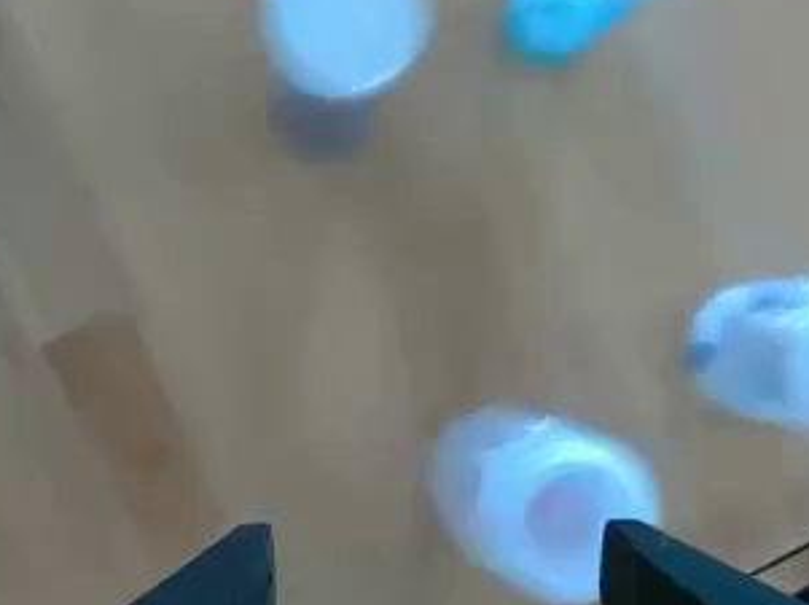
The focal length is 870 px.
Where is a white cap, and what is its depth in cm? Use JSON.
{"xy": [348, 6], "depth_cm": 14.6}
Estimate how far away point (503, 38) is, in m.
0.211
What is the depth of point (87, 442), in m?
0.349
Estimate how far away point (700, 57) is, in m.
0.218
